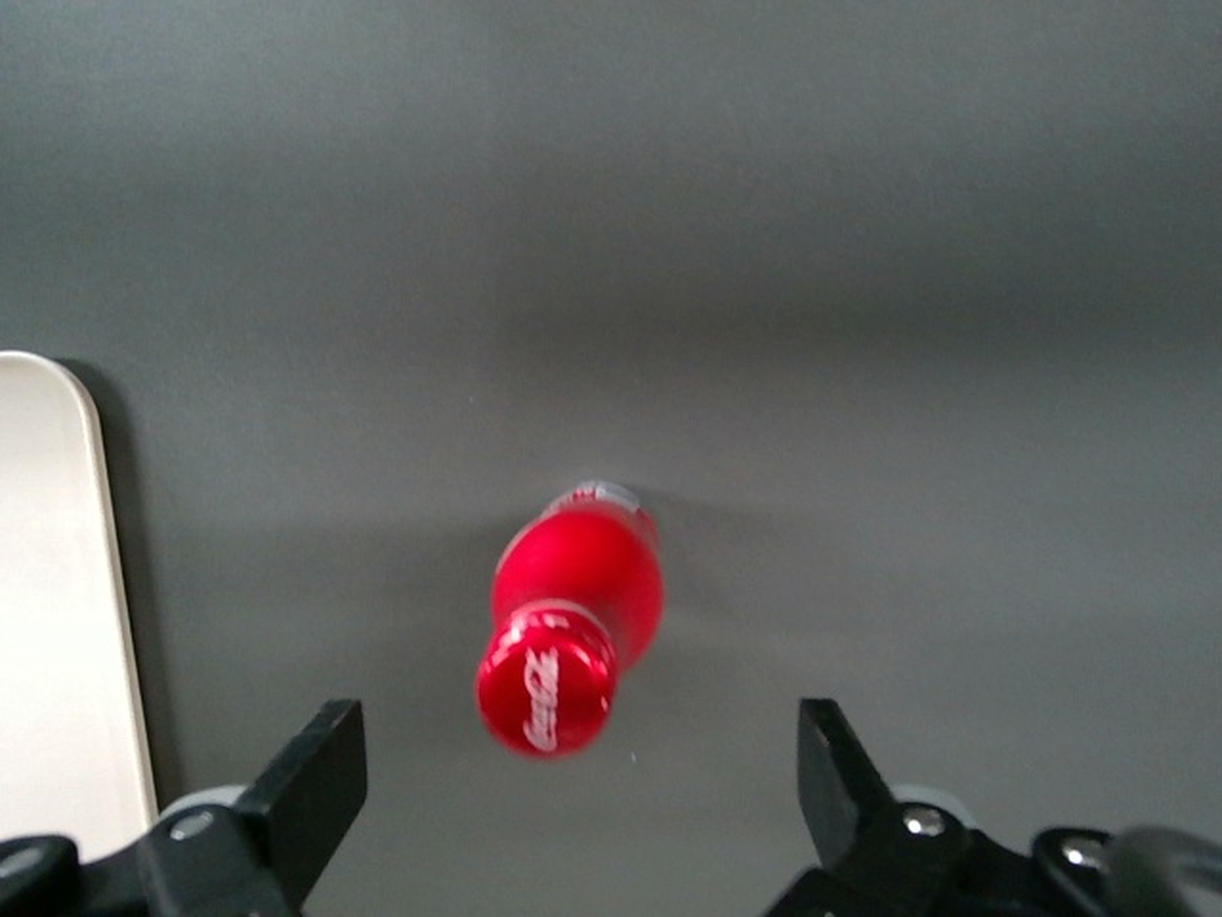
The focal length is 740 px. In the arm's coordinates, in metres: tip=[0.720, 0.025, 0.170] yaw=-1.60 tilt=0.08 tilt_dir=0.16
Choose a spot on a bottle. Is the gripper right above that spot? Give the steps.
Bottle: pixel (579, 574)
Spot straight below the gripper: (573, 712)
Gap right in the picture ≈ -0.001 m
Gap up in the picture ≈ 0.022 m
Picture right, in the arm's axes = (cos(yaw), sin(yaw)) = (cos(-1.60), sin(-1.60)) = (-0.029, -1.000)
Picture up, in the arm's axes = (-sin(yaw), cos(yaw)) = (1.000, -0.029)
Move = gap right * picture right + gap up * picture up = -0.001 * (-0.029, -1.000) + 0.022 * (1.000, -0.029) = (0.022, 0.000) m
Target = tip + move = (0.720, 0.025) + (0.022, 0.000) = (0.742, 0.025) m
Distance to move = sqrt(0.022^2 + 0.000^2) = 0.022 m
Lined up (within 0.02 m)? 0.022 >= 0.02, so no
